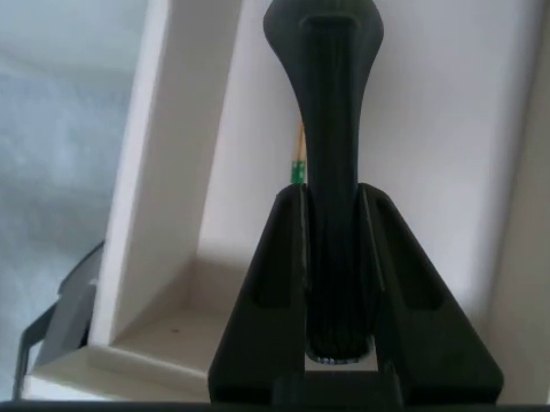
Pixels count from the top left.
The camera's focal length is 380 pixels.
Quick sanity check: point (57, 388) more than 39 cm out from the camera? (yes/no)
no
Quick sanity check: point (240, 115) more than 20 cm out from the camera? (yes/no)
yes
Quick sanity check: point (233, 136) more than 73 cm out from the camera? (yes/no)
no
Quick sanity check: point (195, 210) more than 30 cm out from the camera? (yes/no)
yes
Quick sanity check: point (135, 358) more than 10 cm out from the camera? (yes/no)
yes
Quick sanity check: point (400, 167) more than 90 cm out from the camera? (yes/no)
no
